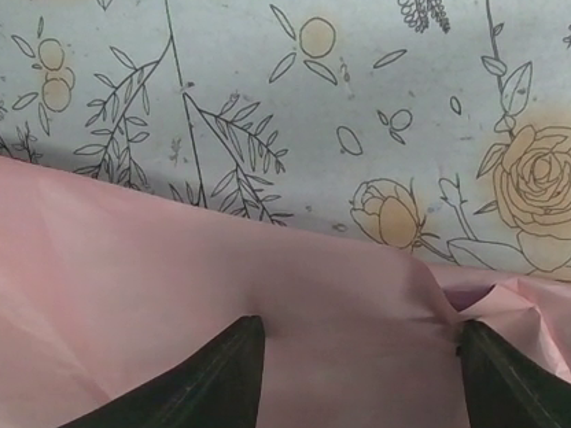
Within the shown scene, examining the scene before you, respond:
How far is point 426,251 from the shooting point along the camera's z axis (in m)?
0.146

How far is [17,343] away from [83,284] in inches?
1.20

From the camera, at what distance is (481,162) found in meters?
0.137

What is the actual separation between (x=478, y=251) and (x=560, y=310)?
0.080ft

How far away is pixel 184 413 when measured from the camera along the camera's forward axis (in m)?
0.089

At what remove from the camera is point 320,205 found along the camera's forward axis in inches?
6.07

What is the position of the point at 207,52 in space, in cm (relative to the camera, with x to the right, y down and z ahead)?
(-1.9, -4.1, 15.7)

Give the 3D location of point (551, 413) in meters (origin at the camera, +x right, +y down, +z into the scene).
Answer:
(0.039, 0.029, 0.081)

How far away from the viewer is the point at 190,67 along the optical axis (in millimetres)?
160

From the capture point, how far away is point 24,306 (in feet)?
0.560

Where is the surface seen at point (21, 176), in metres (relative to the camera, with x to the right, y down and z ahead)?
(-0.067, -0.009, 0.164)

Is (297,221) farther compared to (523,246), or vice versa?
(297,221)

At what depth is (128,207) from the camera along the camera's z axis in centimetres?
15.7

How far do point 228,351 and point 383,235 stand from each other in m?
0.052

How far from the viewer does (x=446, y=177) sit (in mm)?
141

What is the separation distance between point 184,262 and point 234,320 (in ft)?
0.063

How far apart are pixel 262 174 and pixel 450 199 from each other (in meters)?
0.049

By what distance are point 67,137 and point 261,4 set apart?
0.225 ft

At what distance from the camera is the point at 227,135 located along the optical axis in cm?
16.0
